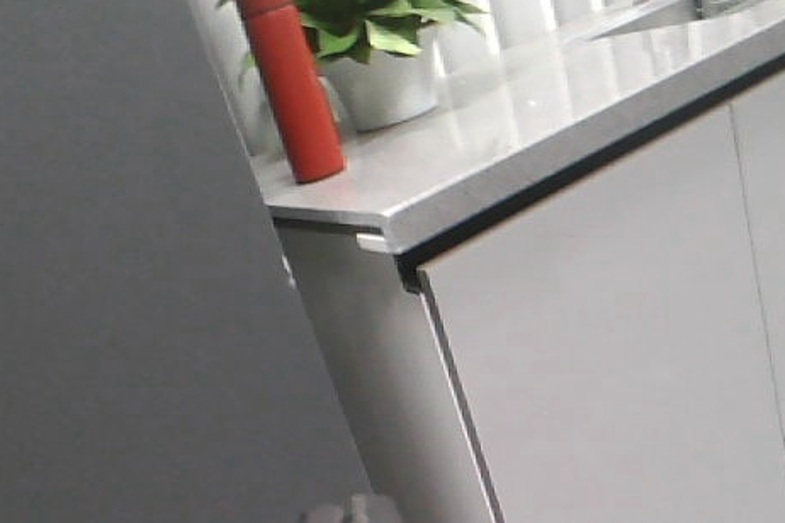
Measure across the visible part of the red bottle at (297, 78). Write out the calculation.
Real span ≈ 7.4 cm
Opposite edges: (265, 89), (316, 72)
Apparent span = sqrt((316 - 265)^2 + (89 - 72)^2) = 54 px
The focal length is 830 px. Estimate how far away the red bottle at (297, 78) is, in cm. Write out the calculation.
Depth = focal length * real span / apparent span = 830 * 7.4 / 54 = 113.7 cm
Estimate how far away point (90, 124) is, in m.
0.533
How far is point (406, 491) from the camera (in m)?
1.104
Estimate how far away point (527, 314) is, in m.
0.947
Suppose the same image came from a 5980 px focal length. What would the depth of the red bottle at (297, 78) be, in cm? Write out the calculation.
Depth = focal length * real span / apparent span = 5980 * 7.4 / 54 = 819.5 cm
